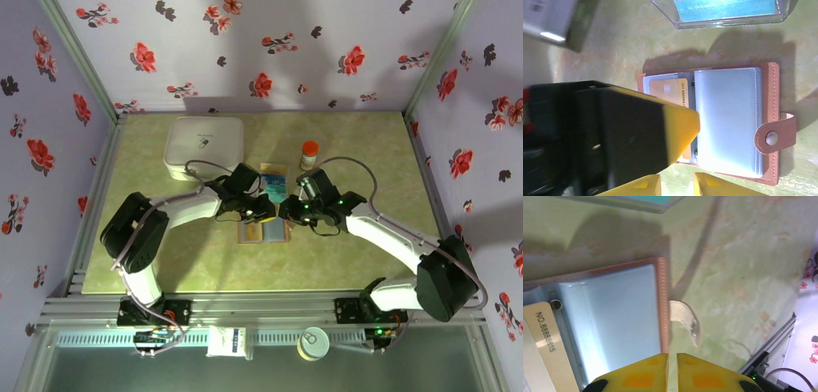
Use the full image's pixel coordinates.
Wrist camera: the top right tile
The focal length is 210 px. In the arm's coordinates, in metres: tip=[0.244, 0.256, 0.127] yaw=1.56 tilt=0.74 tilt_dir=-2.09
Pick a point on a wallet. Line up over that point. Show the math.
Wallet: at (727, 118)
Spot straight below the gripper: (751, 135)
Gap right in the image ≈ -0.021 m
Gap up in the image ≈ 0.013 m
Image right, in the arm's axes = (cos(yaw), sin(yaw)) = (cos(1.56), sin(1.56)) = (0.011, 1.000)
Image up, in the arm's axes = (-sin(yaw), cos(yaw)) = (-1.000, 0.011)
Move = gap right × image right + gap up × image up = -0.021 × (0.011, 1.000) + 0.013 × (-1.000, 0.011) = (-0.013, -0.021) m
New position = tip + move = (0.244, 0.256) + (-0.013, -0.021) = (0.231, 0.235) m
Length of the move = √((-0.013)² + (-0.021)²) = 0.025 m
Lined up already (within 0.02 m)? 0.025 ≥ 0.02, so no
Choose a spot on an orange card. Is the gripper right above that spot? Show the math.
Orange card: at (667, 88)
Spot straight below the gripper: (751, 135)
Gap right in the image ≈ -0.088 m
Gap up in the image ≈ 0.040 m
Image right, in the arm's axes = (cos(yaw), sin(yaw)) = (cos(1.56), sin(1.56)) = (0.011, 1.000)
Image up, in the arm's axes = (-sin(yaw), cos(yaw)) = (-1.000, 0.011)
Move = gap right × image right + gap up × image up = -0.088 × (0.011, 1.000) + 0.040 × (-1.000, 0.011) = (-0.041, -0.088) m
New position = tip + move = (0.244, 0.256) + (-0.041, -0.088) = (0.203, 0.168) m
Length of the move = √((-0.041)² + (-0.088)²) = 0.097 m
Lined up (within 0.02 m)? 0.097 ≥ 0.02, so no
